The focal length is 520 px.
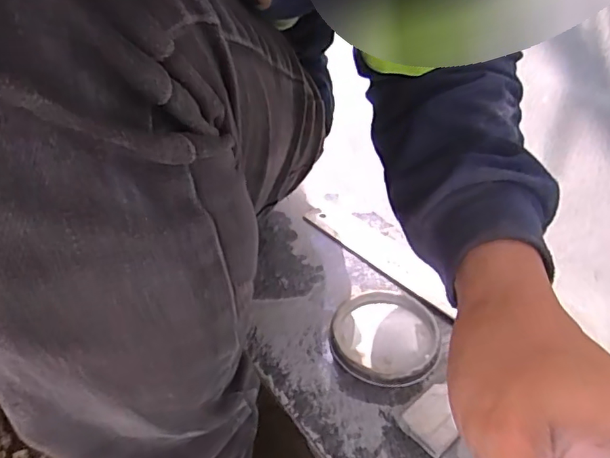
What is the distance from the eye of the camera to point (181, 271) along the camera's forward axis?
164mm

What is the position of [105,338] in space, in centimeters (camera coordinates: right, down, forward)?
(-5.9, 3.3, 15.3)

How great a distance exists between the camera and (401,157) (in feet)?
1.008

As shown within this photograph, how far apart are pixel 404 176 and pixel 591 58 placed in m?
0.369

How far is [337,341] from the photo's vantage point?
1.361 feet

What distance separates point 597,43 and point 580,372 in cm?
46.5

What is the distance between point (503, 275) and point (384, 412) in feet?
0.637

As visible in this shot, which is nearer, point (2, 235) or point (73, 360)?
point (2, 235)

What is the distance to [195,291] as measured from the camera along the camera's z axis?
176 millimetres

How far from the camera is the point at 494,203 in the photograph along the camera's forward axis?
0.801 feet

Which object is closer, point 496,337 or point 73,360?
point 73,360

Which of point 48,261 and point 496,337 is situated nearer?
point 48,261

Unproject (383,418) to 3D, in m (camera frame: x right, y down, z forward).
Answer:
(0.057, 0.137, 0.372)

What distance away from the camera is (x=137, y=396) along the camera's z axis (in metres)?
0.186

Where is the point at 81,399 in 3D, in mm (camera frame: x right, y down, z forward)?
(-76, 58, 176)

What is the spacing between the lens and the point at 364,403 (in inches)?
14.99

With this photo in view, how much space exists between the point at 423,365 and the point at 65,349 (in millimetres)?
306

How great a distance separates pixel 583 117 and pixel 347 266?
1.042ft

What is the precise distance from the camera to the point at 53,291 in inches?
5.23

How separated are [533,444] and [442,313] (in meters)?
0.266

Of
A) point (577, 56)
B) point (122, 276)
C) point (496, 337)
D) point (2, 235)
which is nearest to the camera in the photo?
point (2, 235)

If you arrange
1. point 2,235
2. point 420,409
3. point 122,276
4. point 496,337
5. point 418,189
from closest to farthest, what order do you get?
point 2,235 < point 122,276 < point 496,337 < point 418,189 < point 420,409

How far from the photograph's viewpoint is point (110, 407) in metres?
0.185
